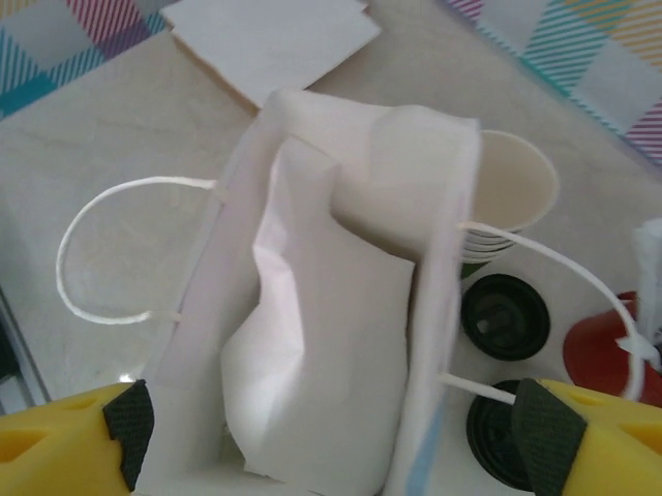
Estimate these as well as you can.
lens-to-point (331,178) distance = 11.5 inches
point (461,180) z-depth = 8.0 inches
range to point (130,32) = 25.8 inches
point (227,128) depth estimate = 21.5 inches
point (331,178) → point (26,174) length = 18.7 inches
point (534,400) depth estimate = 3.3 inches
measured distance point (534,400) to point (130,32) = 30.7 inches
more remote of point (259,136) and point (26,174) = Point (26,174)
